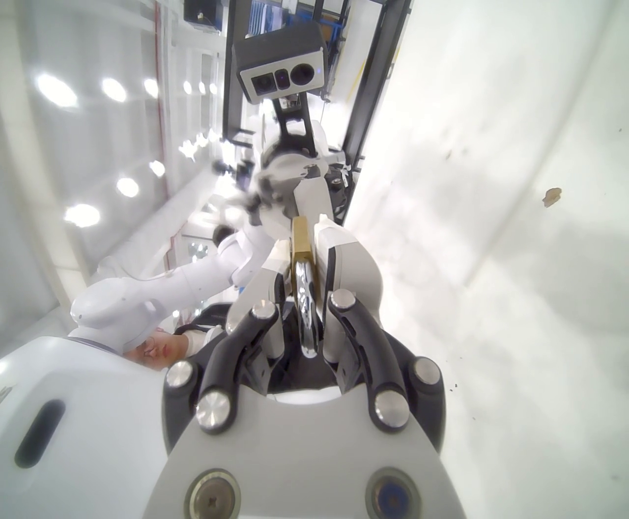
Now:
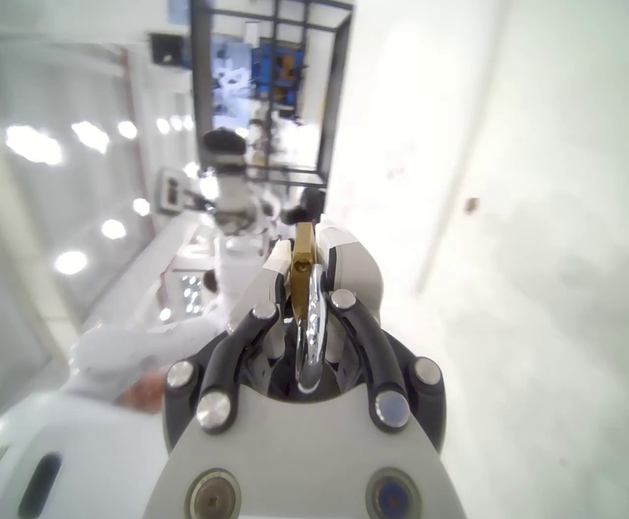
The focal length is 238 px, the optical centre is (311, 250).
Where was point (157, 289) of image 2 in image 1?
[165, 252]
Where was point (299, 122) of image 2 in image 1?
[327, 98]
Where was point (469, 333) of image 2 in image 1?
[523, 333]
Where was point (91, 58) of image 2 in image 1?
[122, 8]
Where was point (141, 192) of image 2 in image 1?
[159, 153]
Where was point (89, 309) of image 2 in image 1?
[98, 263]
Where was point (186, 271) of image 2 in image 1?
[195, 238]
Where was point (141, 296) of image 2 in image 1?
[150, 257]
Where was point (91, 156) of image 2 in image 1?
[112, 111]
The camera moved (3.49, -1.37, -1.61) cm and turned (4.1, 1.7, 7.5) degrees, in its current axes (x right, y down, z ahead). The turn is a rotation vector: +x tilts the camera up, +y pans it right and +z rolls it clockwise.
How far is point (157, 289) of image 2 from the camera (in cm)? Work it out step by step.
Match in image 1: (165, 252)
Lens distortion: small
With the camera's turn undone = (165, 252) rotated by (-4.1, -1.7, -7.5) degrees = (157, 289)
Parallax in x = 157 - 157 = 0 px, too small to triangulate
Depth by eye ≈ 418.4 cm
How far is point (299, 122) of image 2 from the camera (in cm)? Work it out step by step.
Match in image 1: (327, 98)
Lens distortion: small
With the camera's turn undone = (327, 98) rotated by (-4.1, -1.7, -7.5) degrees = (301, 121)
Parallax in x = 301 - 299 = 2 px, too small to triangulate
Depth by eye ≈ 360.2 cm
